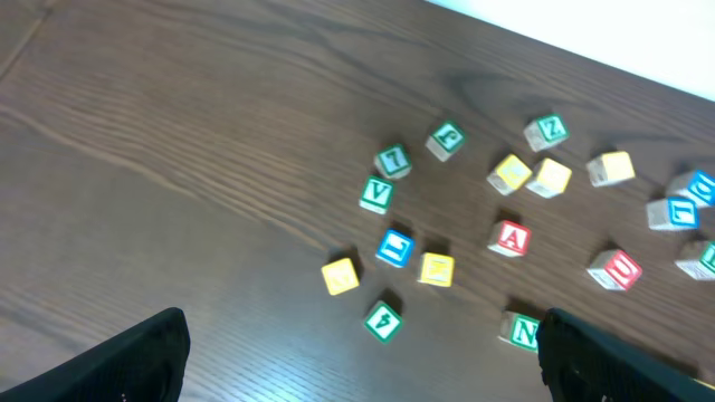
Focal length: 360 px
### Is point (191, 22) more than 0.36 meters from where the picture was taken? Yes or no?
yes

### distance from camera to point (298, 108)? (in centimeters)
44.1 centimeters

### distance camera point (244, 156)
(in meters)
0.427 meters

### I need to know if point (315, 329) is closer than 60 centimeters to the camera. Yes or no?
yes

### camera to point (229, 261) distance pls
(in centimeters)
40.0 centimeters

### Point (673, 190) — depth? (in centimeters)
41.3 centimeters

